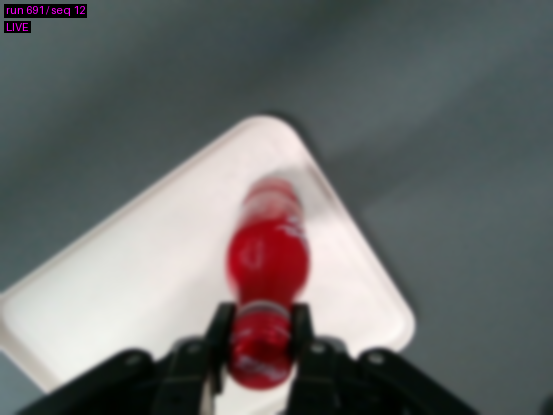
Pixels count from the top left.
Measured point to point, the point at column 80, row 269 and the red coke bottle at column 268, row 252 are 0.240 metres apart.
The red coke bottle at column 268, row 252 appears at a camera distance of 0.170 metres.
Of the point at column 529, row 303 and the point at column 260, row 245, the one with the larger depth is the point at column 529, row 303.
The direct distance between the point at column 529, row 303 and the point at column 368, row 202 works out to 0.190 metres.
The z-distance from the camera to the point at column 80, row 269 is 0.318 metres.
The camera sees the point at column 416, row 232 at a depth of 0.300 metres.
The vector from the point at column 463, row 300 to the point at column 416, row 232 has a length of 0.088 metres.
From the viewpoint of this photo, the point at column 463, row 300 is 0.318 metres away.
